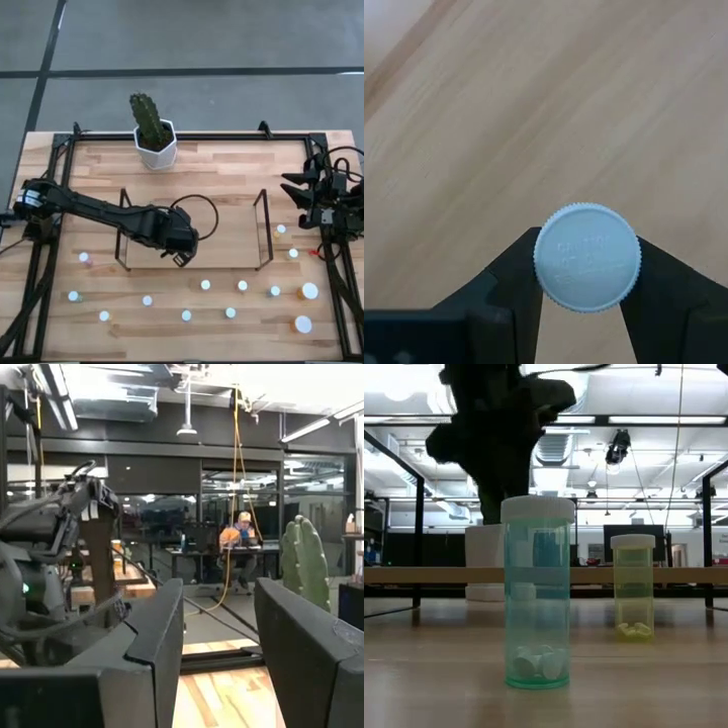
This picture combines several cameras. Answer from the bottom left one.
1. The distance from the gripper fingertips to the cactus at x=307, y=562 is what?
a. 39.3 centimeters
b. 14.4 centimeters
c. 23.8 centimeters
a
